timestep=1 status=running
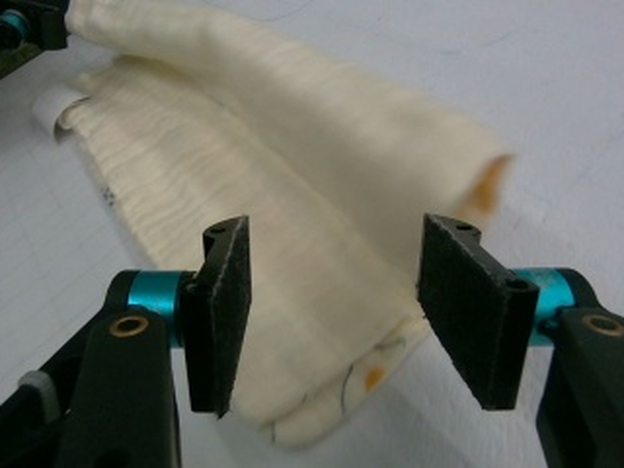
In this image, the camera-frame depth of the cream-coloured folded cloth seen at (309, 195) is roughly 19.1 centimetres.
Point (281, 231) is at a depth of 18.5 centimetres.
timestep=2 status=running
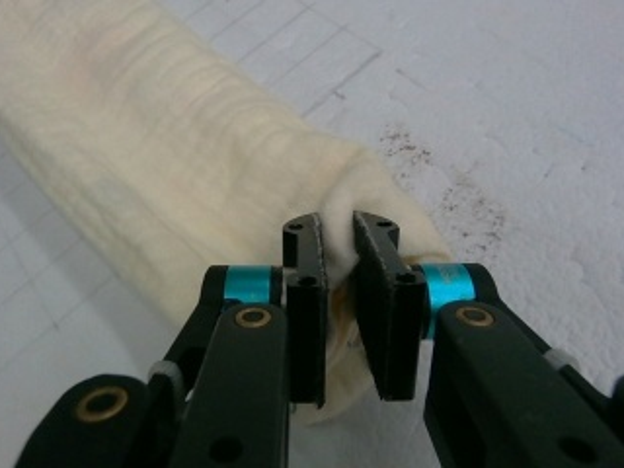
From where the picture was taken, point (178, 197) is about 11.9 centimetres away.
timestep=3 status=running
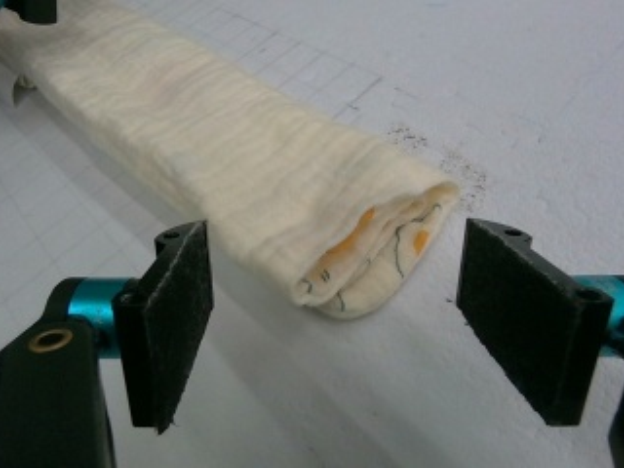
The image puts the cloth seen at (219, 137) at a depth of 16.6 centimetres.
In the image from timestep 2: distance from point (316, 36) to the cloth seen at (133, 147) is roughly 8.1 centimetres
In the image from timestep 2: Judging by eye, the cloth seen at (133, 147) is 13.4 centimetres from the camera.
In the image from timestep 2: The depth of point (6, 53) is 16.4 centimetres.
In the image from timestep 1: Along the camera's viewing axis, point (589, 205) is 15.6 centimetres out.
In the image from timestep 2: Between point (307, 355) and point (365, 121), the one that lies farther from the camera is point (365, 121).
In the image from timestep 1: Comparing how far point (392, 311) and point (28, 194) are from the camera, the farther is point (28, 194).
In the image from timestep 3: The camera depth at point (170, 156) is 16.0 centimetres.
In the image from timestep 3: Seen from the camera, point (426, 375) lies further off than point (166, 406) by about 5.7 centimetres.
